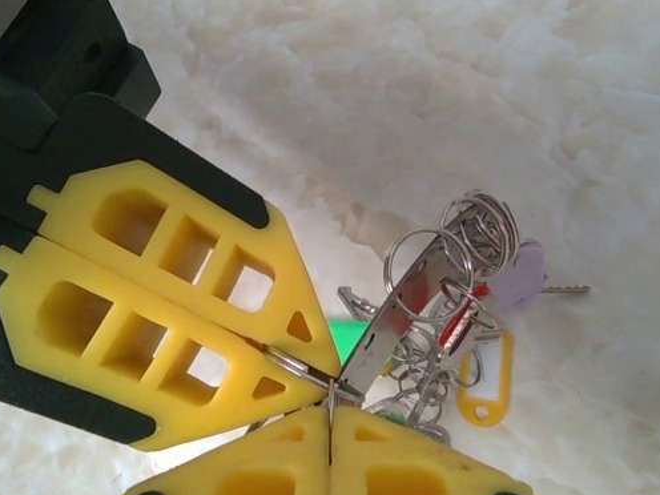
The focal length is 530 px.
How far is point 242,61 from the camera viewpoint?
0.372 metres

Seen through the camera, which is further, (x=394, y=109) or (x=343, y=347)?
(x=394, y=109)

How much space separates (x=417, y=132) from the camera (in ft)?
1.001

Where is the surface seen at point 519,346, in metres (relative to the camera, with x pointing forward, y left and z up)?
(0.245, -0.088, -0.046)

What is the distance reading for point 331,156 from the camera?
0.317 meters

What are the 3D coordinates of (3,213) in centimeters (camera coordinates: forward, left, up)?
(8.5, 5.3, 0.6)

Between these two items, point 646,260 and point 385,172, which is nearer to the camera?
point 646,260

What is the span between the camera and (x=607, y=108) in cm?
27.5

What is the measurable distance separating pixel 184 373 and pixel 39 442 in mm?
257

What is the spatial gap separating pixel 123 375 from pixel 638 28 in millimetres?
319

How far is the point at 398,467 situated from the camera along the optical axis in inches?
2.79

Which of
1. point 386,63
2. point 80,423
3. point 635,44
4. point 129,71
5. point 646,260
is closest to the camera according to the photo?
point 80,423

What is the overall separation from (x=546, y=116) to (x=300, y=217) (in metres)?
0.148

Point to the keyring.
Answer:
(402, 305)

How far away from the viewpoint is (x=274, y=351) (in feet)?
0.342

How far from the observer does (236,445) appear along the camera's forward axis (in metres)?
0.076

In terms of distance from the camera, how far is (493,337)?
247 millimetres

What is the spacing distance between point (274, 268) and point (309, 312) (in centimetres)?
1.2
